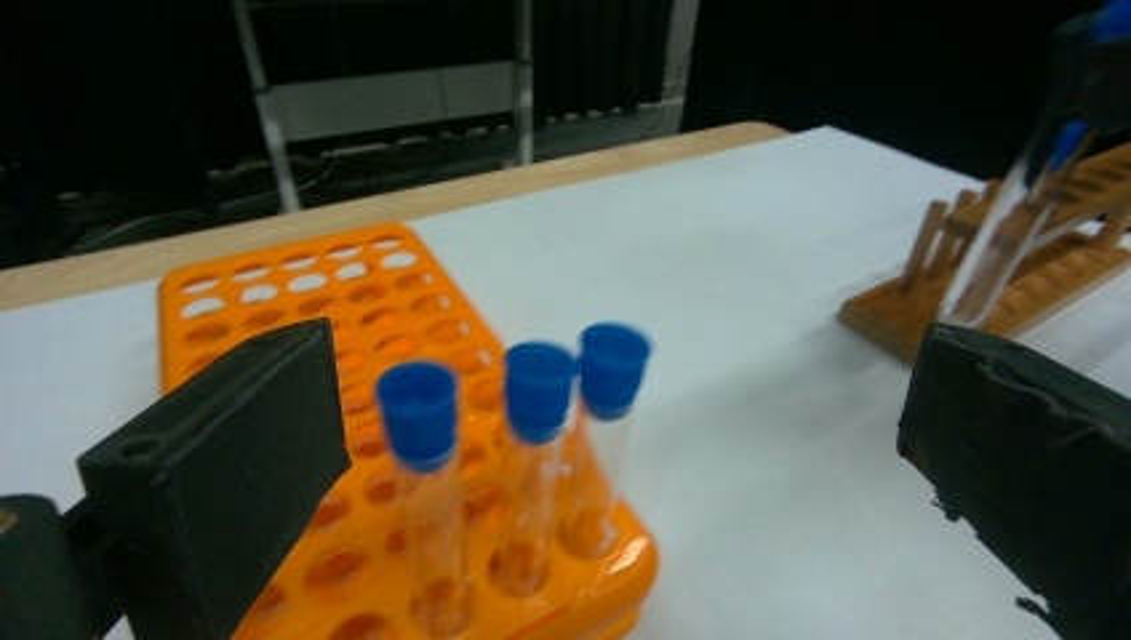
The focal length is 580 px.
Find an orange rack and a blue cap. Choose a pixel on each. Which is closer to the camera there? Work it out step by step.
Orange rack: pixel (364, 278), depth ≈ 28.2 cm
Blue cap: pixel (417, 382), depth ≈ 11.6 cm
Depths: 11.6 < 28.2
Closer to the camera: blue cap
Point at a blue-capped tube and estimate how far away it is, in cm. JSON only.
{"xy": [614, 345], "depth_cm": 13.3}
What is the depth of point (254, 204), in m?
1.837
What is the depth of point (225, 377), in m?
0.069
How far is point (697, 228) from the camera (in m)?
0.443
